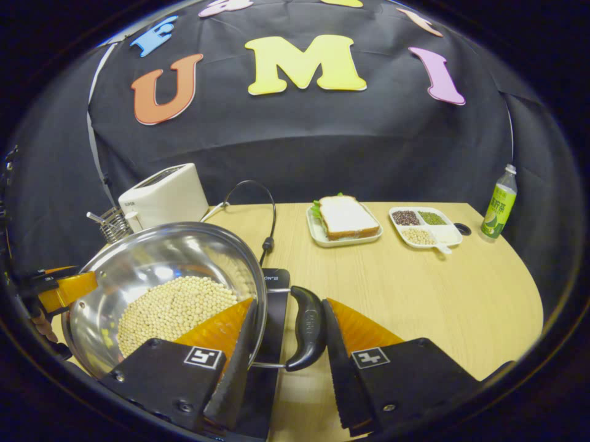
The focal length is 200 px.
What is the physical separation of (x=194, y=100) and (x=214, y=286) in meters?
0.645

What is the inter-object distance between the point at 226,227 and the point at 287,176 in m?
0.277

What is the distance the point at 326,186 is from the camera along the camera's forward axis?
2.046 feet

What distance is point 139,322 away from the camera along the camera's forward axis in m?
0.151

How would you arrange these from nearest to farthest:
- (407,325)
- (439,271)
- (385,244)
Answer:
(407,325), (439,271), (385,244)

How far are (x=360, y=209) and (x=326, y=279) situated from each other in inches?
8.00

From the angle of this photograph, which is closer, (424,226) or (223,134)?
(424,226)

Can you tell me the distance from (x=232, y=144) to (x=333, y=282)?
53.4 centimetres

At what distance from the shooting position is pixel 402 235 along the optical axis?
35.9 cm

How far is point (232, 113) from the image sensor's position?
20.03 inches

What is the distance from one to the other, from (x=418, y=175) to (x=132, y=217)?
0.804 metres

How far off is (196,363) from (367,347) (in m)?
0.079

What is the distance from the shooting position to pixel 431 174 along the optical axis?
1.823 ft

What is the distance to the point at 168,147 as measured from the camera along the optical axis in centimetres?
54.5

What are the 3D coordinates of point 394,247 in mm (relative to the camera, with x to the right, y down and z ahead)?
(194, 58, 348)

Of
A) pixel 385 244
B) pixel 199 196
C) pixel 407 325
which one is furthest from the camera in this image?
pixel 199 196

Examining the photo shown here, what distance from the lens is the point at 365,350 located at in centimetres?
6.7

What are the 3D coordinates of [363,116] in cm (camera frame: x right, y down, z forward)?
(20.8, -35.6, 49.2)

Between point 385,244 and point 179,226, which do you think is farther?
point 385,244

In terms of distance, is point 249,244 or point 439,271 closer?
point 439,271

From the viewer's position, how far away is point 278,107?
1.641ft

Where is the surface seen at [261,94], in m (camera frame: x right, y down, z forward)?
(-0.095, -0.437, 0.478)

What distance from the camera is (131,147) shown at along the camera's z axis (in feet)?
1.628
